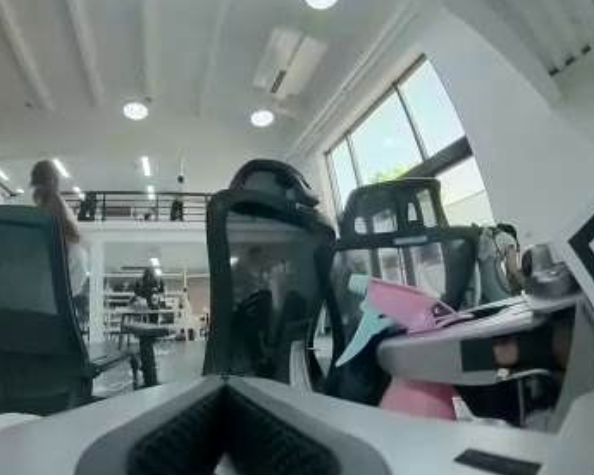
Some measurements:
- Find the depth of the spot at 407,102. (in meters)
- ~4.274m
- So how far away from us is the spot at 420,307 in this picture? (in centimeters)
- ~18.8cm
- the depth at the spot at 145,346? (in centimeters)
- ~61.8cm
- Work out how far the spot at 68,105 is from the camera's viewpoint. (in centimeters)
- ~397.5cm
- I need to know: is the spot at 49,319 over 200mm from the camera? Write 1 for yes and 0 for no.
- 1
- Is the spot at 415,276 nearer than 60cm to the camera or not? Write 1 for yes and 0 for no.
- 0
